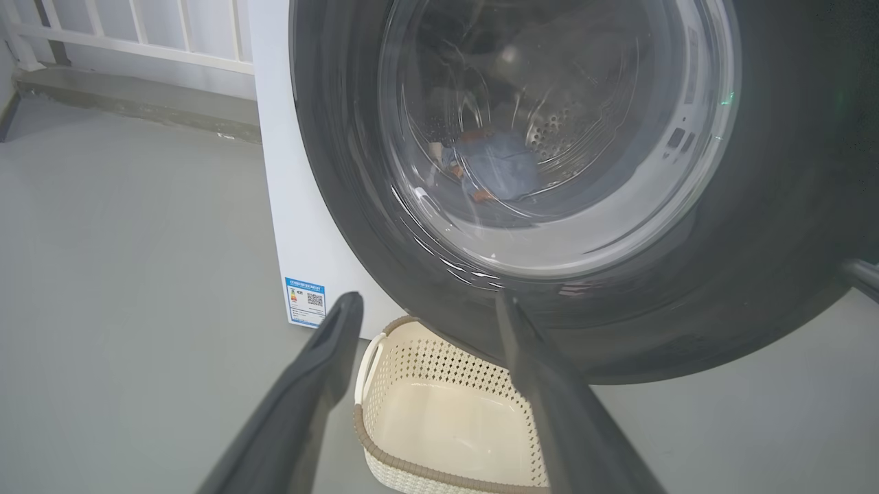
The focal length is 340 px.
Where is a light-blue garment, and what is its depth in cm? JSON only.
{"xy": [496, 155], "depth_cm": 48.4}
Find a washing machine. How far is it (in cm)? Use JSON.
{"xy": [572, 206], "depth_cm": 43.6}
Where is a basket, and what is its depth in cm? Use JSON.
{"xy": [443, 420], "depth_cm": 53.5}
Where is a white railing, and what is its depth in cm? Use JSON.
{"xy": [84, 38], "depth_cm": 108.0}
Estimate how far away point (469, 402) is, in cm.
56.8
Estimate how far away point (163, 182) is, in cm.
88.5
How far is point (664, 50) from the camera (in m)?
0.33
